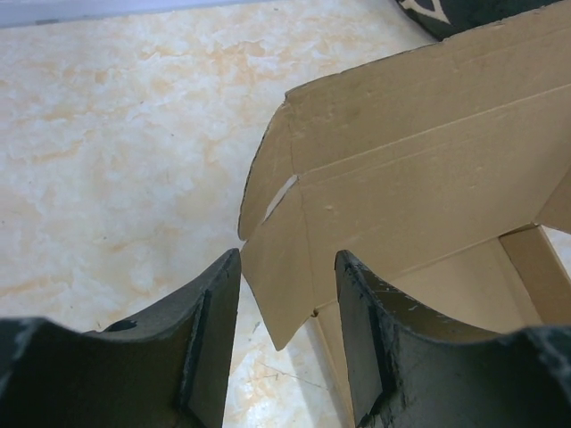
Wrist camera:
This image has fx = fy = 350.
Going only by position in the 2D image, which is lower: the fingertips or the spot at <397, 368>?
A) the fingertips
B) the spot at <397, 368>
B) the spot at <397, 368>
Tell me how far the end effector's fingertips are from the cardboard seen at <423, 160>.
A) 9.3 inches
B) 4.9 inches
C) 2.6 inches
B) 4.9 inches
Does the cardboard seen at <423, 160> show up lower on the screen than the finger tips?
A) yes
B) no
B) no
